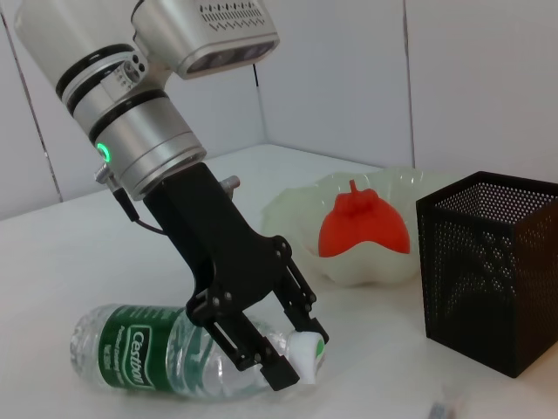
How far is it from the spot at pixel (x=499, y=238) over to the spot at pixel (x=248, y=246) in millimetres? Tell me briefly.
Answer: Somewhere around 148 mm.
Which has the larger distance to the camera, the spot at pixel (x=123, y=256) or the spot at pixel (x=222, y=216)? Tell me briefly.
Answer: The spot at pixel (x=123, y=256) is further.
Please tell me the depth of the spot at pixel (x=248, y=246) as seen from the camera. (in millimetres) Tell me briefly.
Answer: It's about 300 mm away.
